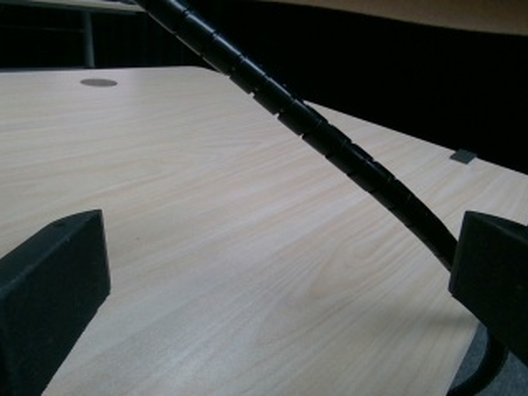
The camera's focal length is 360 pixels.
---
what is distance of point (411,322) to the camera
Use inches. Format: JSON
{"value_in": 7.2}
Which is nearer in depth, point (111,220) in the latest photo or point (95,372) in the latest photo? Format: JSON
{"value": "point (95,372) in the latest photo"}
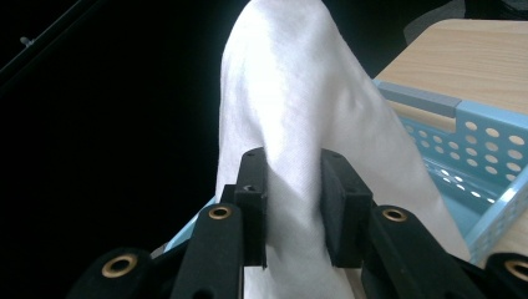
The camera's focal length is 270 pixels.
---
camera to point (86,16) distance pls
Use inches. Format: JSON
{"value_in": 26.0}
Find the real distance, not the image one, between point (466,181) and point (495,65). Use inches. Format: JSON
{"value_in": 6.5}
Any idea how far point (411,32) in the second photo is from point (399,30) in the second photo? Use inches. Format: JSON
{"value_in": 3.0}
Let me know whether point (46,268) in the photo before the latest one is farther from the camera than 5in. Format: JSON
{"value": false}
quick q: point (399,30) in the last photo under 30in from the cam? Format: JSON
{"value": false}
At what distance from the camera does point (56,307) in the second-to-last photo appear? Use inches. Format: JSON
{"value_in": 2.7}
